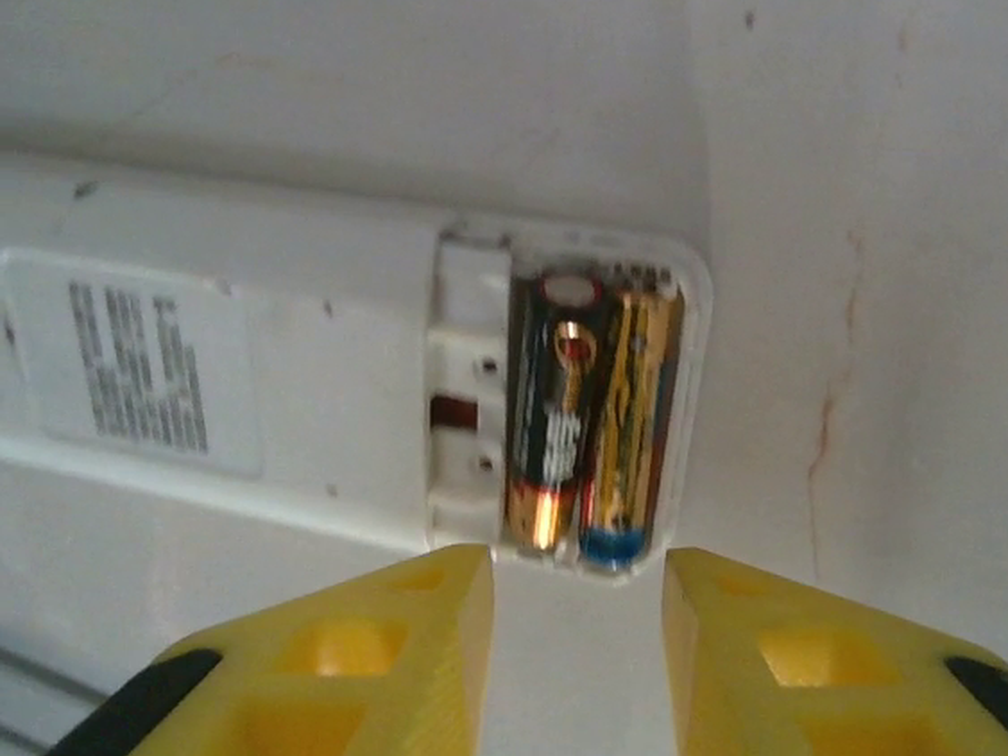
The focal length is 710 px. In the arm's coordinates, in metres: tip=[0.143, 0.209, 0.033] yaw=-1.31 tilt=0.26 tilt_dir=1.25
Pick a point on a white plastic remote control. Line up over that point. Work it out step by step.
White plastic remote control: at (324, 282)
Going straight down, the gripper lands at: (592, 541)
Offset right in the image ~ -0.035 m
Offset up in the image ~ 0.038 m
Image right, in the arm's axes = (cos(yaw), sin(yaw)) = (cos(-1.31), sin(-1.31)) = (0.258, -0.966)
Image up, in the arm's axes = (-sin(yaw), cos(yaw)) = (0.966, 0.258)
Move = offset right * image right + offset up * image up = -0.035 * (0.258, -0.966) + 0.038 * (0.966, 0.258) = (0.028, 0.044) m
Target = tip + move = (0.143, 0.209) + (0.028, 0.044) = (0.171, 0.253) m
Length of the move = sqrt(0.028**2 + 0.044**2) = 0.052 m
Already lined up (within 0.02 m)? 0.052 >= 0.02, so no
